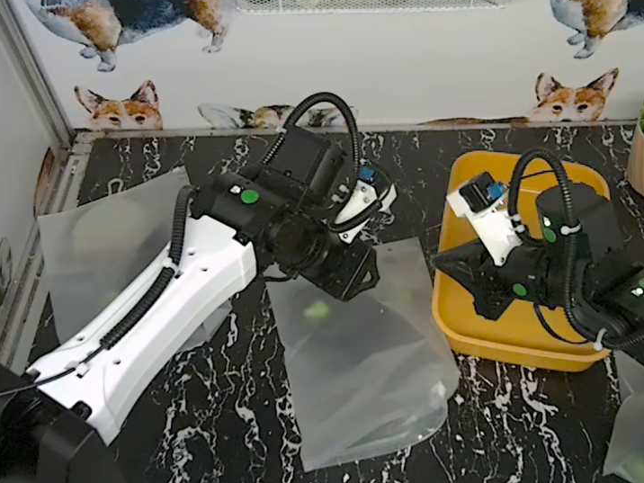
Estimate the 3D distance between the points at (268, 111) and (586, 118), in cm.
60.4
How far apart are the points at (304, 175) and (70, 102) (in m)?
0.781
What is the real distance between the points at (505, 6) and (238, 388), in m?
0.647
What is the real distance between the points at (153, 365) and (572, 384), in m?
0.641
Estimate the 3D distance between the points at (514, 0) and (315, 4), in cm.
28.4
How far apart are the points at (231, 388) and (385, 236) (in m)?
0.339
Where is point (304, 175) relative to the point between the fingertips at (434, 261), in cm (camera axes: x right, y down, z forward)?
-14.1, -9.8, -17.4
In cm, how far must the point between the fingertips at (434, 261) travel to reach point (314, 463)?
27.7
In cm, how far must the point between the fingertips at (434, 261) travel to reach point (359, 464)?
28.8
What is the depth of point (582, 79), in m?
1.223
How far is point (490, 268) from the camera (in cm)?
70.3
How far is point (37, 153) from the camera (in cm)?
120.3
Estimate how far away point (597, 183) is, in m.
1.070
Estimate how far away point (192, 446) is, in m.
0.878
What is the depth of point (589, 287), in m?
0.614
